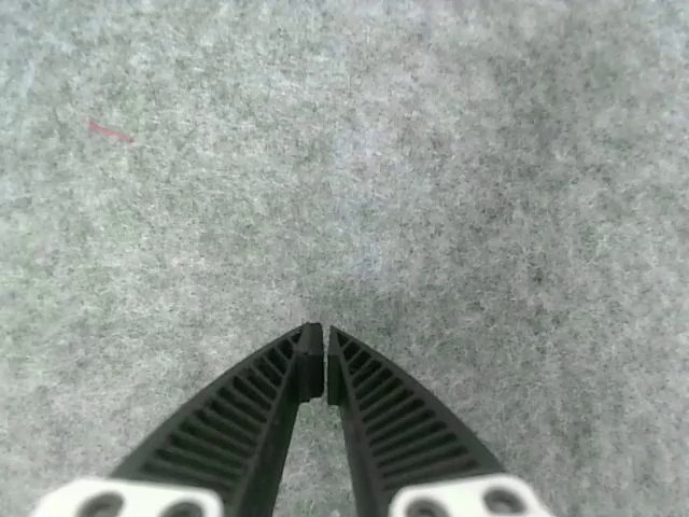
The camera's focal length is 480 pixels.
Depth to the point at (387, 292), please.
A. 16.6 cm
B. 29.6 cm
A.
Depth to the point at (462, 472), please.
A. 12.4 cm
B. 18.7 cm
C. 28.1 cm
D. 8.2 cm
D.
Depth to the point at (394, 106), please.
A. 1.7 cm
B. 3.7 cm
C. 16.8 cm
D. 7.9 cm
C.
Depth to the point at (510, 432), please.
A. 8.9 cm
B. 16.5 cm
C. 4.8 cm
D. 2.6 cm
B.
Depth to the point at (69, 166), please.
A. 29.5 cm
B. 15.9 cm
B.
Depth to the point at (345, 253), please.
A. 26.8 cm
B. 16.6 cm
B.
